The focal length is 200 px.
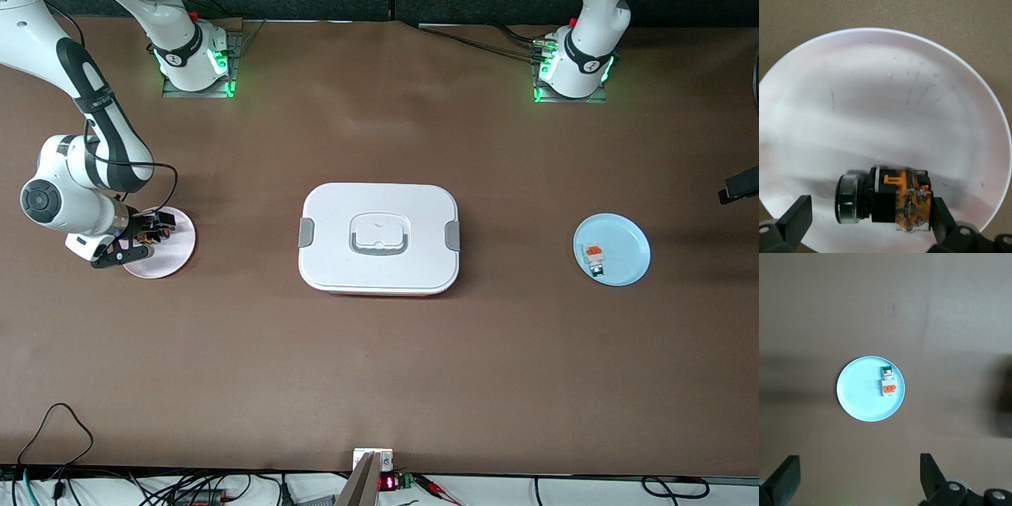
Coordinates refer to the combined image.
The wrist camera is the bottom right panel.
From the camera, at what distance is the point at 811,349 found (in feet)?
1.739

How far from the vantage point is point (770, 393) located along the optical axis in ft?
1.796

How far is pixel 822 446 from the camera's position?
23.49 inches

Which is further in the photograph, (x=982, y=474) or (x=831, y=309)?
(x=982, y=474)

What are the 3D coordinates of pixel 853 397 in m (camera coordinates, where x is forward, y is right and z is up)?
(0.564, -0.091, -0.051)

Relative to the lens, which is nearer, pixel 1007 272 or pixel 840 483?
pixel 1007 272

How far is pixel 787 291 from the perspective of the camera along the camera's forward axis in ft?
1.621

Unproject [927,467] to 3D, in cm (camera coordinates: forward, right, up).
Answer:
(12.9, 2.6, -5.5)

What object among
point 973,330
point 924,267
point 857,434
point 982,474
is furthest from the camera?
point 982,474

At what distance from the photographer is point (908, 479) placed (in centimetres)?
64.5

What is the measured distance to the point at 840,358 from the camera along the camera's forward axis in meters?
0.542

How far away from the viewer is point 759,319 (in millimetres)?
503

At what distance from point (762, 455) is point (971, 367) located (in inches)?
26.08

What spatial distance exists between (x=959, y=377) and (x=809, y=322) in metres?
0.431

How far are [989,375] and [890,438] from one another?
1.100 ft

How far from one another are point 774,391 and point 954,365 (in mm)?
502

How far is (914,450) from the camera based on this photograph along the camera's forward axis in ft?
2.043
